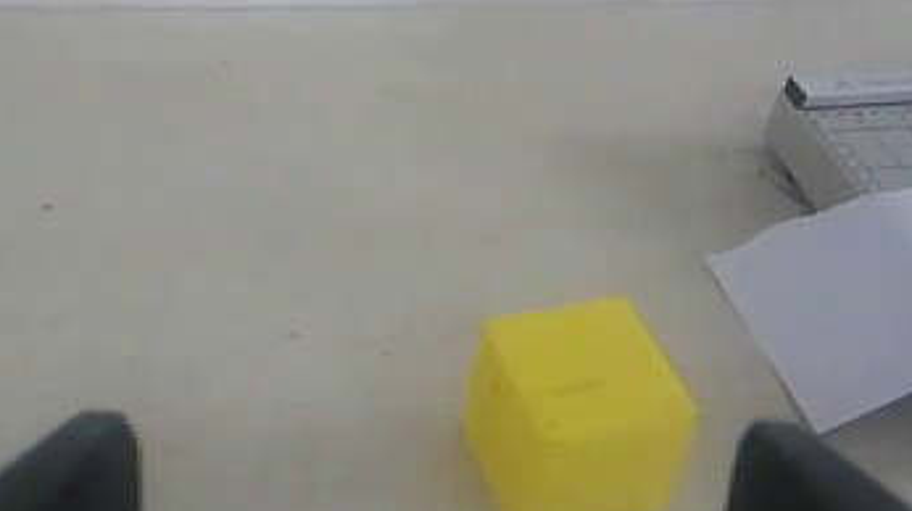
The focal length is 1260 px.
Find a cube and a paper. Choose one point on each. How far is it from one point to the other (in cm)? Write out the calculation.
Cube: at (578, 417), depth ≈ 44.3 cm
Paper: at (894, 291), depth ≈ 56.1 cm
Gap across the image ≈ 15.6 cm
Depth gap = 56.1 − 44.3 = 11.8 cm
Total distance = √(gap across the image² + depth gap²) = √(15.6² + 11.8²) = 19.6 cm
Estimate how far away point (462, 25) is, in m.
0.742
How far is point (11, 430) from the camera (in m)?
0.485
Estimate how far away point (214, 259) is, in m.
0.569
